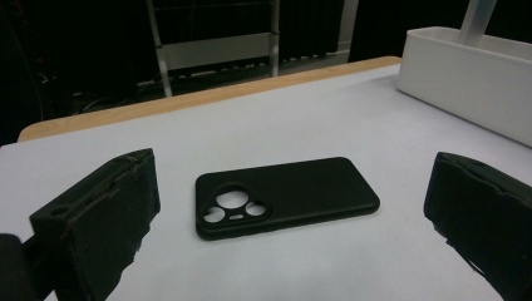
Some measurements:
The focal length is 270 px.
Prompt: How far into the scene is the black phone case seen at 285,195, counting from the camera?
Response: 25 centimeters.

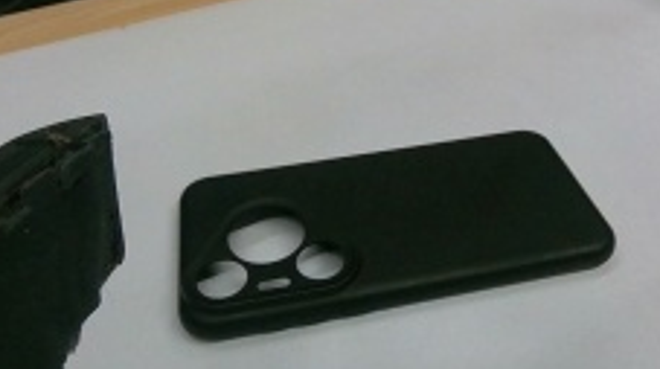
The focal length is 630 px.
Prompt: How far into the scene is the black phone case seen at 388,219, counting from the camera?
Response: 25 centimeters.

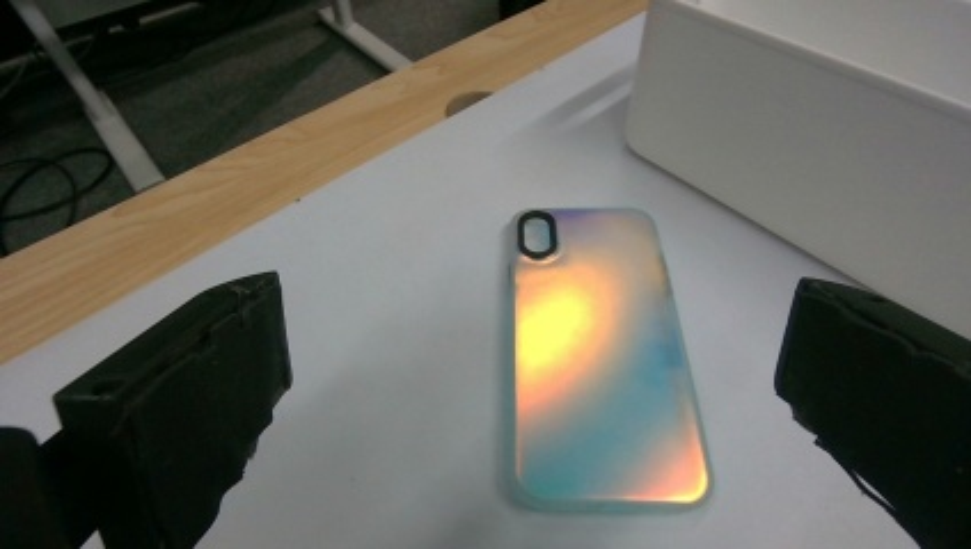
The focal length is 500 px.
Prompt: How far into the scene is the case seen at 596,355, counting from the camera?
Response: 22 centimeters.

